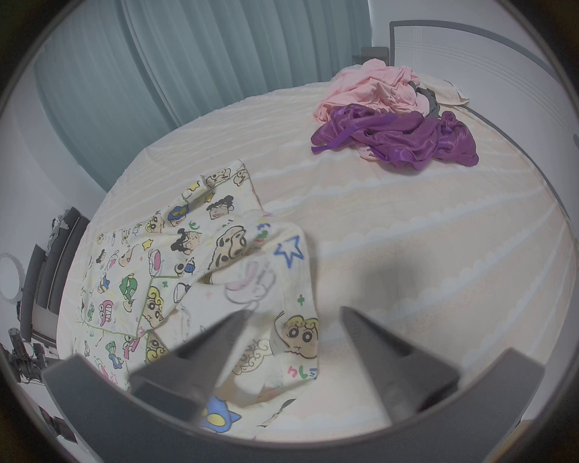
Prompt: Depth estimate for point column 251, row 235, please. Use centimeters. No need to be exact. Just the number.
Response: 13

Prompt: distance camera point column 383, row 108
Use centimeters. No need to be exact. Just the number.
Response: 29

Prompt: What depth would a depth sensor at the camera report for point column 394, row 261 in centimeters? No need to be exact. Just the number.
Response: 13

Prompt: What depth would a depth sensor at the camera report for point column 316, row 371 in centimeters? No need to be exact. Just the number.
Response: 10

